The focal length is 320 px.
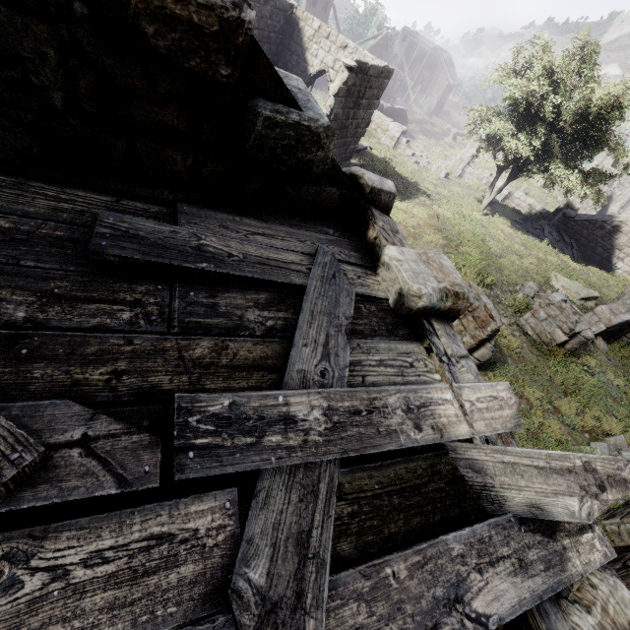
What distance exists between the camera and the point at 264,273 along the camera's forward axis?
7.15ft

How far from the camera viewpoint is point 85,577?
1020 millimetres

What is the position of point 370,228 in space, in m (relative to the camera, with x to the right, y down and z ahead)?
(0.53, -0.83, 3.02)

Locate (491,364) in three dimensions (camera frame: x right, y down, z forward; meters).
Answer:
(4.74, 1.33, 8.45)

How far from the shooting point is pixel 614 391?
9758mm

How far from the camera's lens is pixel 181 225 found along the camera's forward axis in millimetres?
2209

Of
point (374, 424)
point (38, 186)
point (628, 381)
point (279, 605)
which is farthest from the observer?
point (628, 381)

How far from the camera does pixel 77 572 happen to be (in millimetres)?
1020

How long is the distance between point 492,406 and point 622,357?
14173mm

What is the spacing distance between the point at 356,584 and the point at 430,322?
1.84 meters

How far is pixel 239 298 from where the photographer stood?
6.76ft

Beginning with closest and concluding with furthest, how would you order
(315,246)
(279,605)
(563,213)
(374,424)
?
(279,605) → (374,424) → (315,246) → (563,213)

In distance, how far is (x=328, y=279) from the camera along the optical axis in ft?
7.93

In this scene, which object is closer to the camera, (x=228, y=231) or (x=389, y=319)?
(x=228, y=231)

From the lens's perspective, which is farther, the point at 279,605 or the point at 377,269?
the point at 377,269

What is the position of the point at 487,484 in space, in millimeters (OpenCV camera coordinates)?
(1021, 1003, 1861)

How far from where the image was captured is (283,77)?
2621mm

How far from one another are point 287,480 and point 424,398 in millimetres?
1083

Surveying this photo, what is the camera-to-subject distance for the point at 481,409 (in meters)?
2.27

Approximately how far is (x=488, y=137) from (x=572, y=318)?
48.9ft

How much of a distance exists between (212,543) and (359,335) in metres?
1.50

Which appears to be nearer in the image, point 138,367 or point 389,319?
point 138,367

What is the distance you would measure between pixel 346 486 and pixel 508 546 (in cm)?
94
